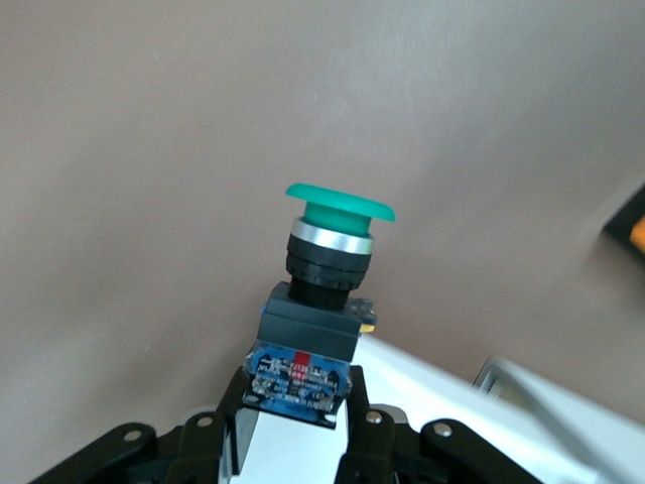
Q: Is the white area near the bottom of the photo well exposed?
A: No, it is very bright and looks overexposed.
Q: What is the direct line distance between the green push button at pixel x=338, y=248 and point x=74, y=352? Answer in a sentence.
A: The green push button at pixel x=338, y=248 and point x=74, y=352 sit about 32.7cm from each other.
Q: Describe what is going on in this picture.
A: A black gripper is holding a push button assembly with a green cap, a silver ring and a black body, with a blue circuit board visible at its base. Behind it is a plain greyish-beige surface, with a bright white area at the lower right. Part of a black and orange object shows at the right edge.
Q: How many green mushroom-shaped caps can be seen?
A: There is one green mushroom-shaped cap.
